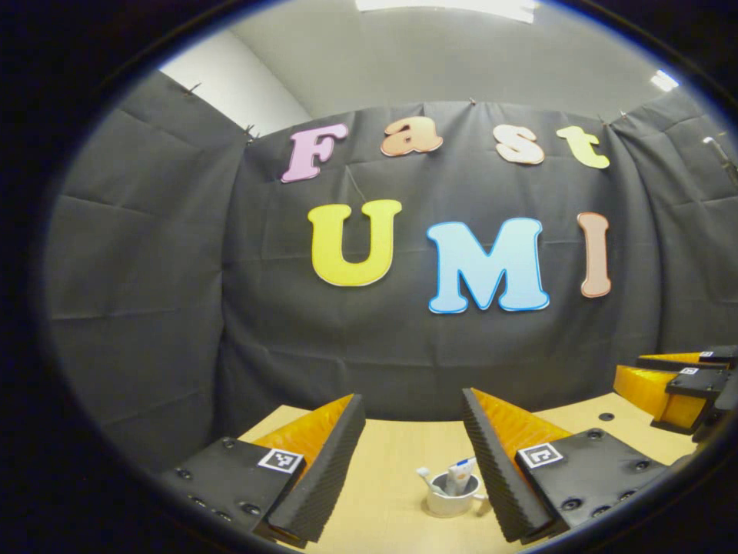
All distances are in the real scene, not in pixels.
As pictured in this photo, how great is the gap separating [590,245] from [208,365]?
1629mm

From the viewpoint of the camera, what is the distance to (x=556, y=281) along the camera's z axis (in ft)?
2.100

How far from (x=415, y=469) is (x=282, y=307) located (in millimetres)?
731

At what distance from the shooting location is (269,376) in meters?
0.865

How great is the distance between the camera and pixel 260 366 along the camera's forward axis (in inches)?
34.59

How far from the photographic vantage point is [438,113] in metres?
0.819

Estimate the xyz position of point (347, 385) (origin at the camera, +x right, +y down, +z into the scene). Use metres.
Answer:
(-0.089, 0.427, 0.791)

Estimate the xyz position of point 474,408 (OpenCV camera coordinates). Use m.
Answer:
(0.053, 0.078, 0.103)

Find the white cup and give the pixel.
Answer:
[452, 504]

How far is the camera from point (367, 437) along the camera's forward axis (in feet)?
1.851

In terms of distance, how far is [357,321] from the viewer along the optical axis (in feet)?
2.631

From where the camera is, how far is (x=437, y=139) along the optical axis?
0.802 metres

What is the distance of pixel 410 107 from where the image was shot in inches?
34.30

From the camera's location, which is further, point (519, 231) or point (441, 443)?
point (519, 231)

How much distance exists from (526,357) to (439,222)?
1.938 ft

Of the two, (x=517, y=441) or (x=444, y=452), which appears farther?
(x=444, y=452)

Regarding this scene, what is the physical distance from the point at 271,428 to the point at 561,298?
1066mm

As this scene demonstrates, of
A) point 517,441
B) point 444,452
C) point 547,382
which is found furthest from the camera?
point 547,382
